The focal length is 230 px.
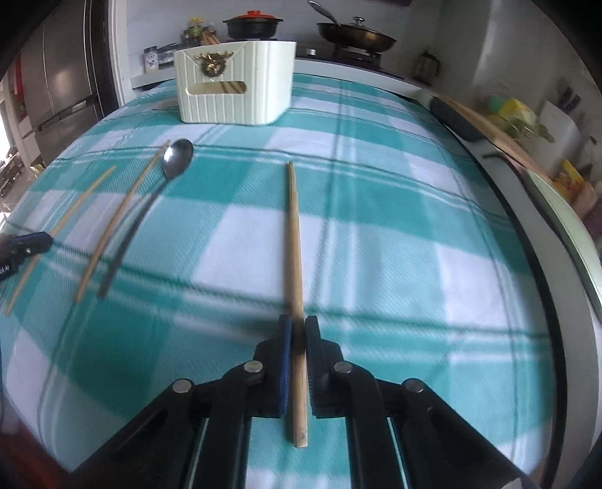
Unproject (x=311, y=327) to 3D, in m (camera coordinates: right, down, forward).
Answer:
(0.007, 0.032, 0.106)

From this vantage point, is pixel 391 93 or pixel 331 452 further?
pixel 391 93

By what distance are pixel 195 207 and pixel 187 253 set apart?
0.05 meters

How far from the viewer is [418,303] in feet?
0.47

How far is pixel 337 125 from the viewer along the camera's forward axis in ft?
0.99

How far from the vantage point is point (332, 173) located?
221 mm

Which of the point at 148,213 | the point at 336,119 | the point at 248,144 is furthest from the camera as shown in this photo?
the point at 336,119

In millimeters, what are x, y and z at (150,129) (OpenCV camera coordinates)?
(-242, -216, 280)

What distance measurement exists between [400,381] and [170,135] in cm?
37.8

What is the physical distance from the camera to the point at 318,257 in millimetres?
159

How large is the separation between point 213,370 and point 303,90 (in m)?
0.56

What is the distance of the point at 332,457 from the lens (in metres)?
0.09

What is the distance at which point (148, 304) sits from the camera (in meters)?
0.12

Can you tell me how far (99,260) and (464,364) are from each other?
0.28 meters

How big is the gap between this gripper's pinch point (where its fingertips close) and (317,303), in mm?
18

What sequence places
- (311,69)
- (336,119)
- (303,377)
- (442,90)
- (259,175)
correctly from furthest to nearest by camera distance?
(442,90) → (311,69) → (336,119) → (259,175) → (303,377)

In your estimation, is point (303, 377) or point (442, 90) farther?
point (442, 90)

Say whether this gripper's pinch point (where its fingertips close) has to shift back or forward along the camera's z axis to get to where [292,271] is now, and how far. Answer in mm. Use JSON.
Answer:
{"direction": "forward", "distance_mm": 21}

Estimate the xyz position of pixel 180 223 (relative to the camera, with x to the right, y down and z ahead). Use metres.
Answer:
(-0.092, -0.029, 0.167)

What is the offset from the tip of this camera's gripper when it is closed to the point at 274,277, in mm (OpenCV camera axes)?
(-16, -26, 18)

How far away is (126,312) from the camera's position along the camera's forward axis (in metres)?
0.12

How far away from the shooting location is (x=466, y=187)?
0.823 ft

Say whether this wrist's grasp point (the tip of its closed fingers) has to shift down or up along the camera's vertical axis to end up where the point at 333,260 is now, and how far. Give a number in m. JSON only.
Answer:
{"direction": "up", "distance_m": 0.036}

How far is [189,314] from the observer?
12.6 cm

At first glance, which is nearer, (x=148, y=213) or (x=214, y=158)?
(x=148, y=213)

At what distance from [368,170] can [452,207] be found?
0.11m

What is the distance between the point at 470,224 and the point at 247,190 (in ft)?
0.79
